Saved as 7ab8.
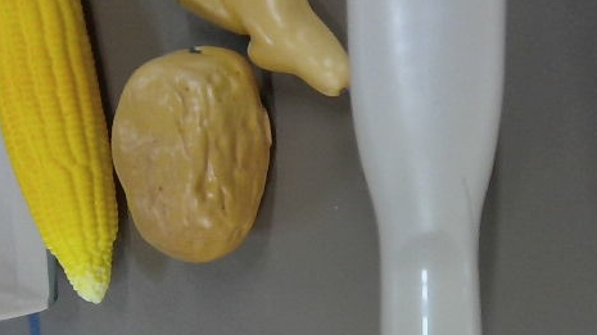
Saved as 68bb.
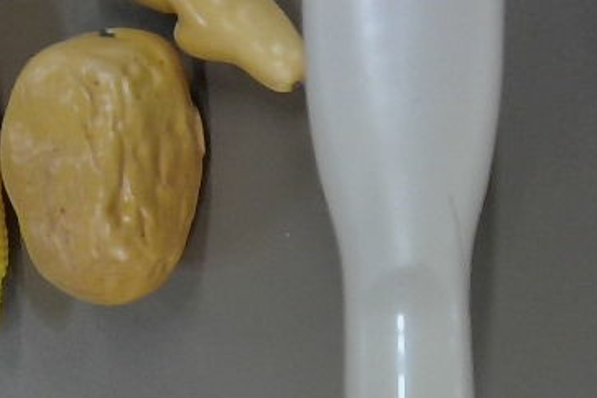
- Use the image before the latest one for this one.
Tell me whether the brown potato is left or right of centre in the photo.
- left
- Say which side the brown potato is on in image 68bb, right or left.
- left
